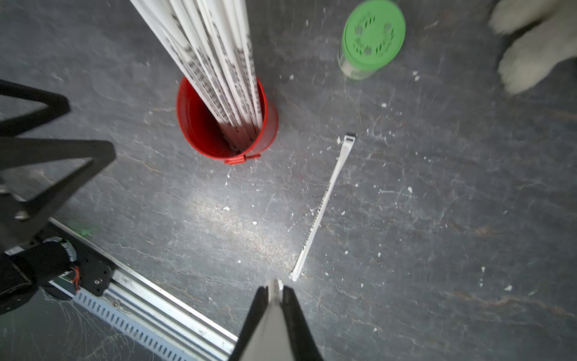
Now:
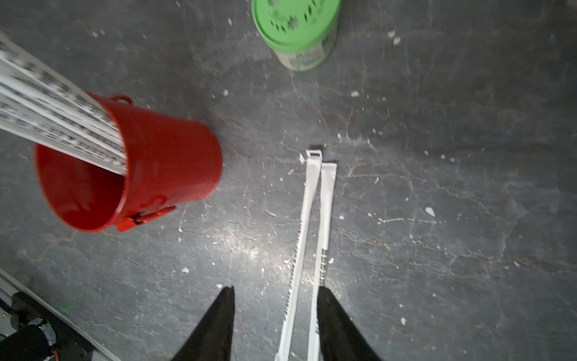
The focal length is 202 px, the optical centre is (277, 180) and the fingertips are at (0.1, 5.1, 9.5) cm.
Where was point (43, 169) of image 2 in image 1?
[182, 103]
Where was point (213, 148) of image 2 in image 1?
[276, 118]
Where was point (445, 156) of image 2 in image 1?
[426, 157]
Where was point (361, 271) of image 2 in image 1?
[361, 221]
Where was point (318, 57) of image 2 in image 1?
[368, 74]
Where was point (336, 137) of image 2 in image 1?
[365, 130]
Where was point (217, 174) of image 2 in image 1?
[272, 138]
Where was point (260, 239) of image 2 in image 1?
[295, 192]
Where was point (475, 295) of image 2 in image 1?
[421, 241]
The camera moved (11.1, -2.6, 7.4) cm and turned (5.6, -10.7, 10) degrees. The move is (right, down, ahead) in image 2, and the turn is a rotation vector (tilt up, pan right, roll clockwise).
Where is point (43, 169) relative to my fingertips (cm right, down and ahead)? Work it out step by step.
Match in image 1: (182, 103)
Lens distortion: small
With the camera's turn undone = (182, 103) rotated by (-5.6, 10.7, -10) degrees = (218, 142)
Shift in x = 218 - 43 = 175 px
Pixels from centre = 218 - 277 = -59 px
Depth = (focal length * move right - pixels from centre * move ahead) / shift = (202 * 11.1 - (-59) * 7.4) / 175 = (2242.2 - (-436.6)) / 175 = 2678.8 / 175 = 15.3 cm
Right of the camera = (x - centre x) * depth / focal length = (43 - 277) * 15.3 / 202 = -17.7 cm
Down from the camera = (y - centre y) * depth / focal length = (169 - 180) * 15.3 / 202 = -0.8 cm
Offset = (right, down, depth) - fingertips = (-17.7, -0.8, 15.3) - (0.1, 5.1, 9.5) = (-17.8, -5.9, 5.8) cm
Between the fingers? no
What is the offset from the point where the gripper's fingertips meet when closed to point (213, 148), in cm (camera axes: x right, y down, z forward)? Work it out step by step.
Match in image 1: (276, 118)
Lens distortion: small
With the camera's turn undone = (276, 118) rotated by (-5.6, 10.7, -10) degrees = (305, 136)
Shift in x = 305 - 213 = 92 px
Pixels from centre = 305 - 277 = 28 px
Depth = (focal length * move right - pixels from centre * move ahead) / shift = (202 * 11.1 - 28 * 7.4) / 92 = (2242.2 - 207.2) / 92 = 2035 / 92 = 22.1 cm
Right of the camera ≈ -7.0 cm
Down from the camera ≈ -3.3 cm
Offset = (right, down, depth) - fingertips = (-7.0, -3.3, 22.1) - (0.1, 5.1, 9.5) = (-7.1, -8.4, 12.6) cm
Between the fingers? no
